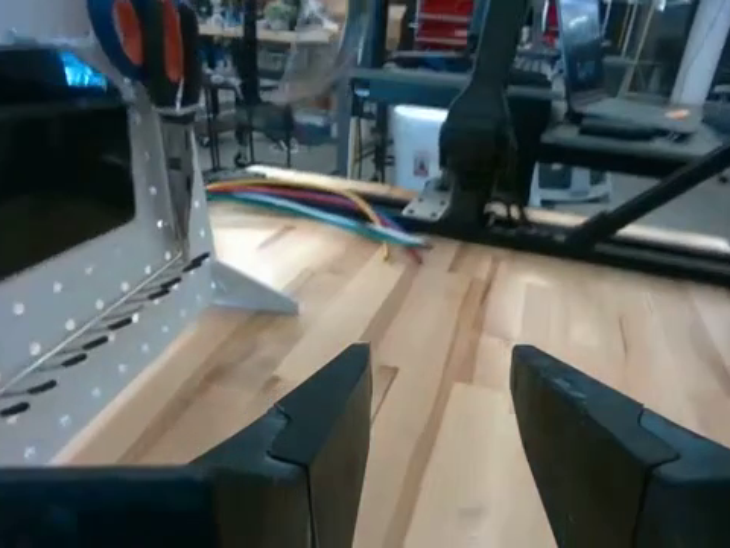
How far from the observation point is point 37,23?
25.5 centimetres

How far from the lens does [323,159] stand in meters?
3.534

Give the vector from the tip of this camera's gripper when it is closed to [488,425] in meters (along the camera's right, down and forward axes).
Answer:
(0.068, 0.084, 0.224)

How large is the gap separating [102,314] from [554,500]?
0.303 metres

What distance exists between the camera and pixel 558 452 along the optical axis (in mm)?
80

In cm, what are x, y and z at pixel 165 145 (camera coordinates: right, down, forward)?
(-13.4, -8.6, 34.0)

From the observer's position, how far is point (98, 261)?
30.6 cm

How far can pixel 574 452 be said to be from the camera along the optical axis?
0.075 meters

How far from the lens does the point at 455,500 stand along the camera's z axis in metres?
0.278

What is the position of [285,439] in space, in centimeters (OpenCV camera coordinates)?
(-1.0, 2.2, 6.5)

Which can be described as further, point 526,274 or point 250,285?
point 526,274

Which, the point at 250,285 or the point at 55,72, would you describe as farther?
the point at 250,285

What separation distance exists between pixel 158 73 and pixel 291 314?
0.718 feet

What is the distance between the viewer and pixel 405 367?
38.6cm

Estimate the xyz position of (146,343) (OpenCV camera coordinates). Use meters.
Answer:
(-0.157, 0.050, 0.365)

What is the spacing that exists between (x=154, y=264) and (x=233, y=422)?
0.124 metres

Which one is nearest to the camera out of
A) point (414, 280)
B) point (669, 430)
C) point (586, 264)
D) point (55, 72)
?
point (669, 430)

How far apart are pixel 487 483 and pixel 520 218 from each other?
0.413 metres

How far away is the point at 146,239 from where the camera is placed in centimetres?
34.5

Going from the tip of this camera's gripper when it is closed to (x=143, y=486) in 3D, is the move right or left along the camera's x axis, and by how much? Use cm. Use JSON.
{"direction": "left", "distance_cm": 3.3}

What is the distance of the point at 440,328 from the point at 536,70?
752mm

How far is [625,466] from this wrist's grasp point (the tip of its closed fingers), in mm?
51

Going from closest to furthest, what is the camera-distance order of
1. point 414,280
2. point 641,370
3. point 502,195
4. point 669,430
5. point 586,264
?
point 669,430 < point 641,370 < point 414,280 < point 586,264 < point 502,195

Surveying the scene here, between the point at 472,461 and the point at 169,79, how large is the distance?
307mm

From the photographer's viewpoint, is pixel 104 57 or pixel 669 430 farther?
pixel 104 57

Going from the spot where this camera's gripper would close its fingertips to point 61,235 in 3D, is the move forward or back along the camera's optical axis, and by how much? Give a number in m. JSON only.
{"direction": "forward", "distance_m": 0.032}

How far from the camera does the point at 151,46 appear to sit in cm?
30.4
